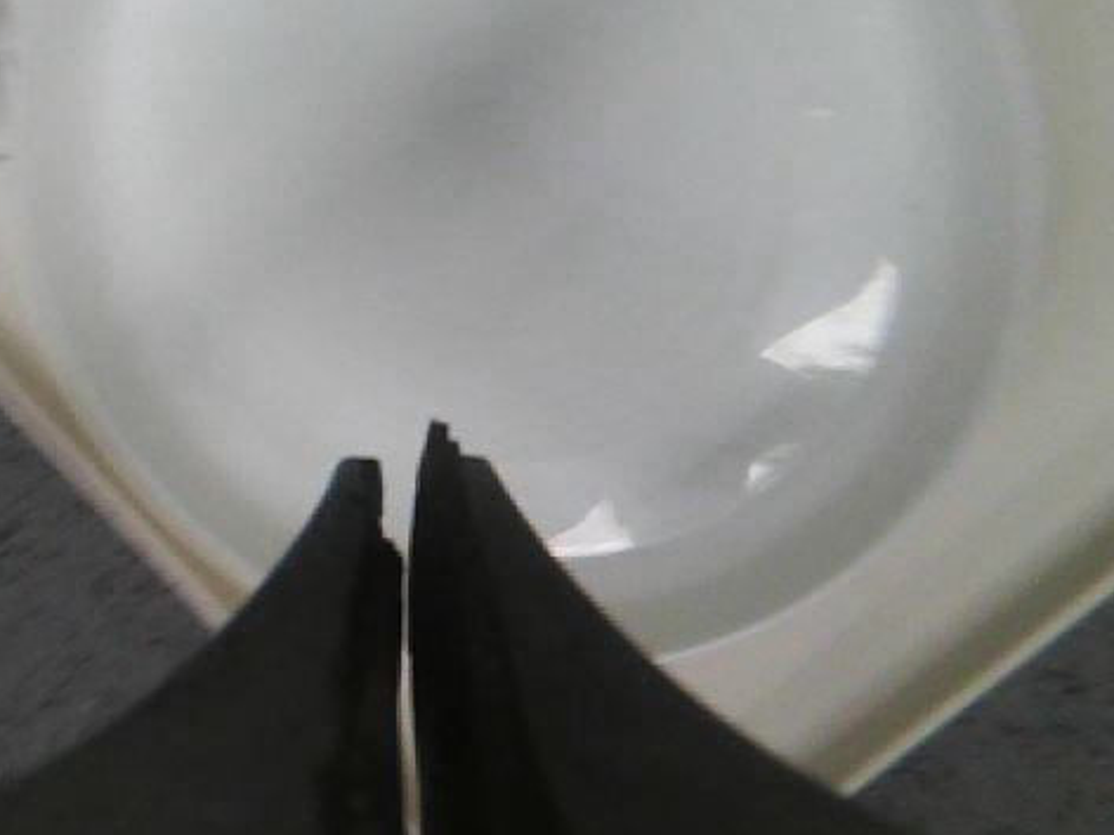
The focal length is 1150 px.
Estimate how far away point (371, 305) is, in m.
0.23
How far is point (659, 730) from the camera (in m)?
0.07
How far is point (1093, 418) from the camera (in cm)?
21.3
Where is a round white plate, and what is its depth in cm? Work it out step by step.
Pixel: (548, 107)
Edge pixels: (27, 207), (1027, 207)
Span in pixels = 1027 − 27 = 1000 px
Actual span ≈ 19.8 cm
Distance = focal length × actual span / span in pixels = 1150 × 19.8 / 1000 = 22.8 cm
